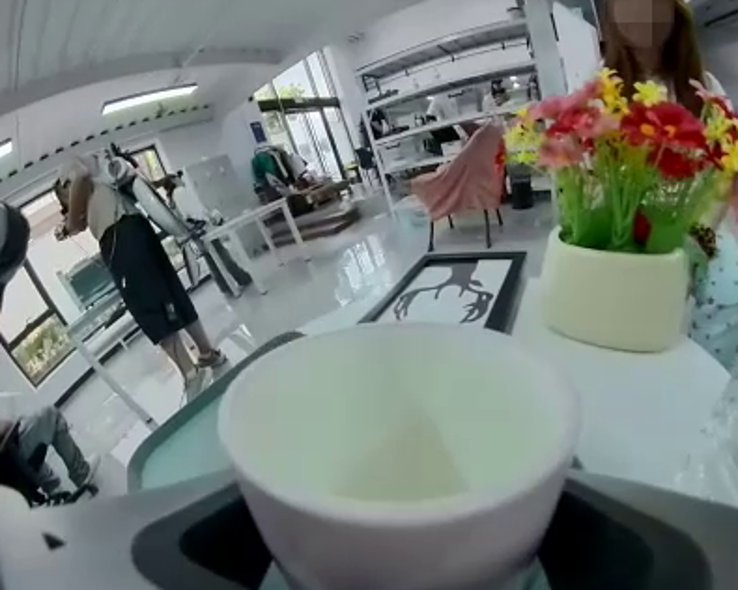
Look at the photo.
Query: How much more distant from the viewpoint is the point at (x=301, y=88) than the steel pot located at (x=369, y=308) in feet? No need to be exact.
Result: Not in this picture
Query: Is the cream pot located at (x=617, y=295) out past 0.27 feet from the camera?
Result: Yes
